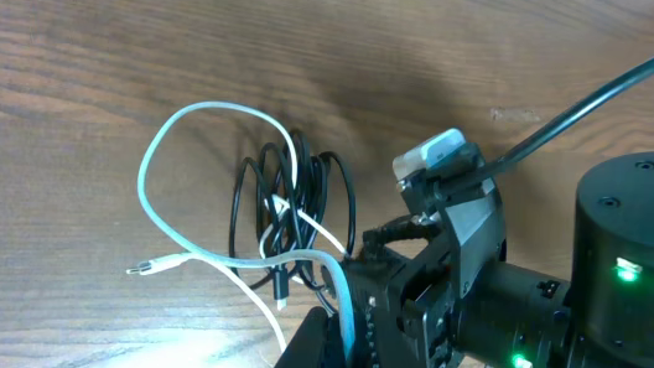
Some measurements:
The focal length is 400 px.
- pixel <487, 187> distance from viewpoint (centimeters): 20
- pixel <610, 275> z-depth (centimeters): 13
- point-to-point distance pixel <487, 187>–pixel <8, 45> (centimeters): 37
